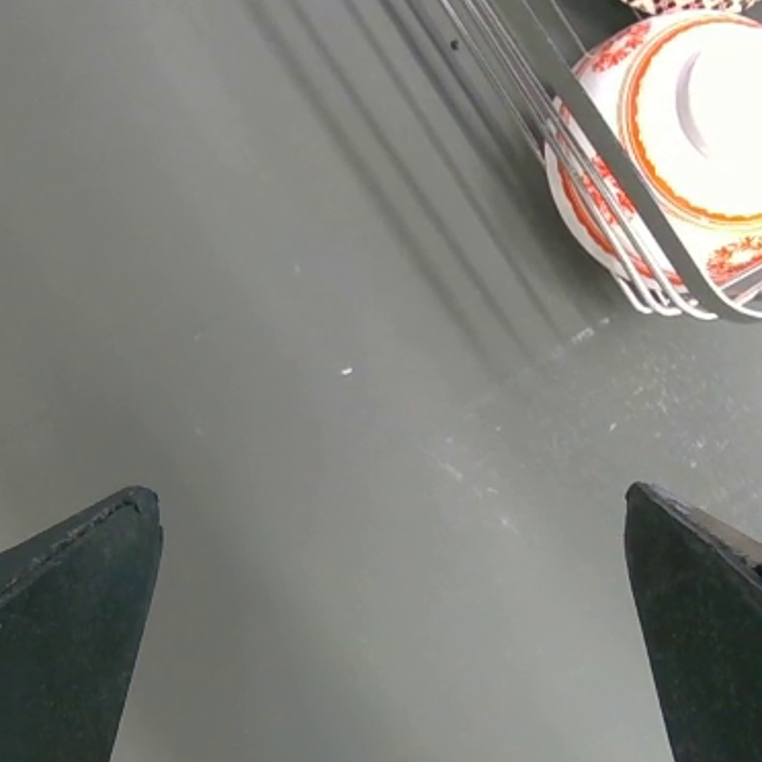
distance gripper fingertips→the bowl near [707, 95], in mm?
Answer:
209 millimeters
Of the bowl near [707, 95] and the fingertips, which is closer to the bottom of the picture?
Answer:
the fingertips
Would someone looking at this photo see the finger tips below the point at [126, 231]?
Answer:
yes
